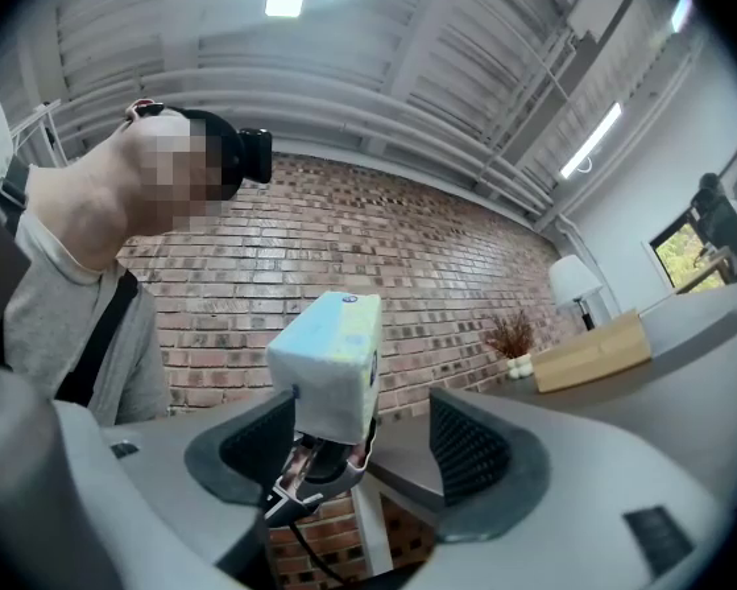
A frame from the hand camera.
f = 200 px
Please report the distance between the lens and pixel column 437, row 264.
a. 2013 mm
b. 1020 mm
b
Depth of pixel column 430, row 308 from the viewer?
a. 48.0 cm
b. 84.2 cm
b
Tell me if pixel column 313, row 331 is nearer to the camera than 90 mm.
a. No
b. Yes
a
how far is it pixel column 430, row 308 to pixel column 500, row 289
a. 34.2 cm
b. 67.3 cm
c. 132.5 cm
b
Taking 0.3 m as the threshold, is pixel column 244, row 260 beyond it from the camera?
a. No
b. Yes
b
